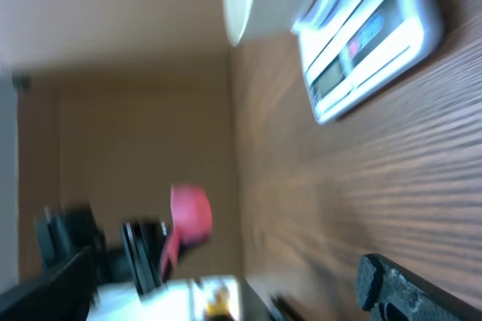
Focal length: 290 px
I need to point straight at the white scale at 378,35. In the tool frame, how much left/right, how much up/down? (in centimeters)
10.2cm to the right and 6.7cm up

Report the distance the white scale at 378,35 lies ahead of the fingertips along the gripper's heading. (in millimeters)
148mm

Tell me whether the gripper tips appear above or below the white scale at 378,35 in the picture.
below

